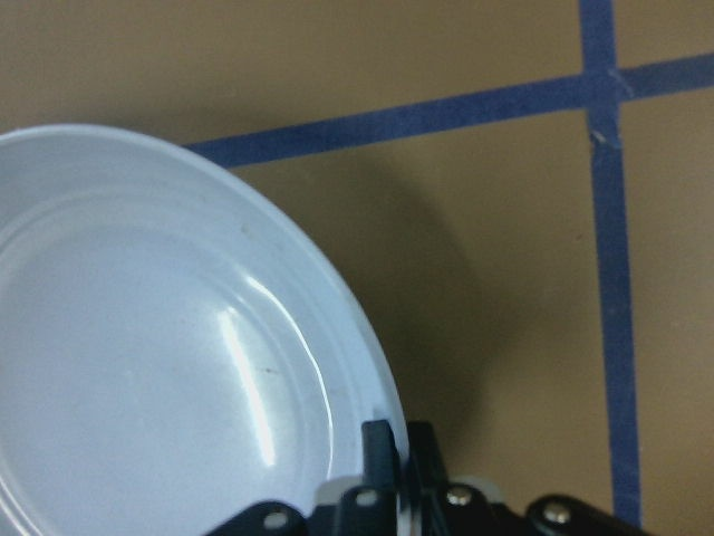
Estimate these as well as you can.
### Compute the depth of the spot at pixel column 23, row 405 in camera coordinates.
190 mm.

### Next: the spot at pixel column 421, row 428 or the spot at pixel column 208, row 333, which is closer to the camera?
The spot at pixel column 421, row 428.

### So how far away from us is the spot at pixel column 676, row 77 in this picture?
155 mm.

### what depth is the spot at pixel column 42, row 265 at
176 mm.

### Distance from camera to the spot at pixel column 13, row 504: does it exceed 100 mm? Yes or no?
Yes.

### Checking: how far is the spot at pixel column 160, row 334 from my camera right now?
177 mm.

